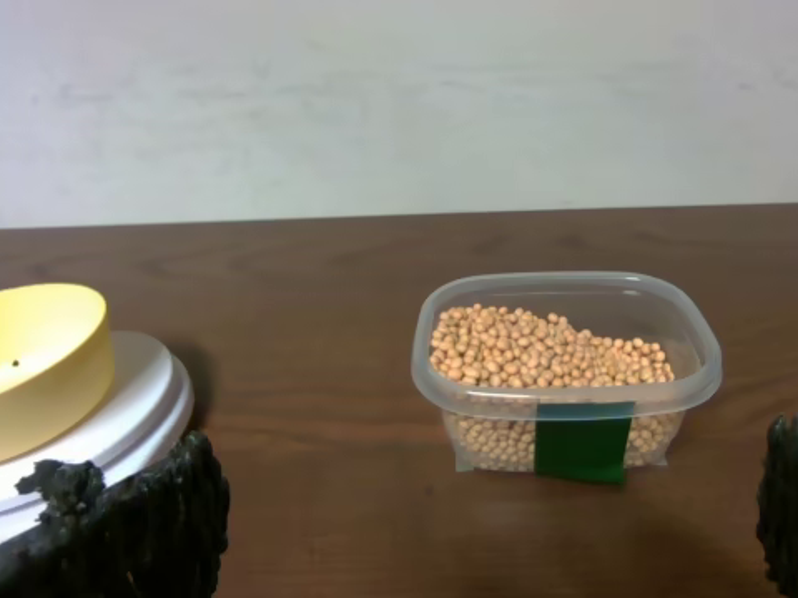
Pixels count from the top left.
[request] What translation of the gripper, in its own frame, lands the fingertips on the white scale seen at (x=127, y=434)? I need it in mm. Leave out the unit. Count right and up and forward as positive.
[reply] (-189, -113, 154)
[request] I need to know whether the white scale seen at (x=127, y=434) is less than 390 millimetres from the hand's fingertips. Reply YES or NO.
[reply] YES.
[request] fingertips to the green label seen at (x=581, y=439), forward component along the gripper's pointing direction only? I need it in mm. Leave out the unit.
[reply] 140
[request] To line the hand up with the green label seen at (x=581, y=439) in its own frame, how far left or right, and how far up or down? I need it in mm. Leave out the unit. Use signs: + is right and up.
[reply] (48, -103)
